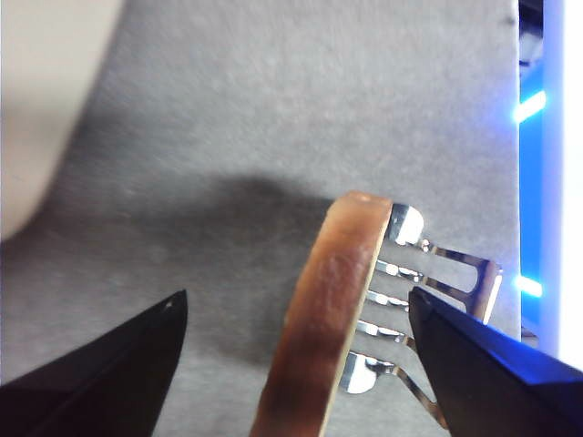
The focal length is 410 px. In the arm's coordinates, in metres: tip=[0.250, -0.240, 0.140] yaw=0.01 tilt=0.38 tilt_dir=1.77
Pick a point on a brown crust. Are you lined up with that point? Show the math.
Brown crust: pixel (319, 319)
Where the gripper would land: (305, 307)
Offset right in the image ≈ 0.005 m
Offset up in the image ≈ -0.004 m
Image right, in the arm's axes = (cos(yaw), sin(yaw)) = (cos(0.01), sin(0.01)) = (1.000, 0.010)
Image up, in the arm's axes = (-sin(yaw), cos(yaw)) = (-0.010, 1.000)
Move = offset right · image right + offset up · image up = 0.005 · (1.000, 0.010) + (-0.004) · (-0.010, 1.000) = (0.005, -0.004) m
Target = tip + move = (0.250, -0.240) + (0.005, -0.004) = (0.255, -0.244) m
Distance to move = √(0.005² + (-0.004)²) = 0.006 m
Lined up (within 0.02 m)? 0.006 < 0.02, so yes
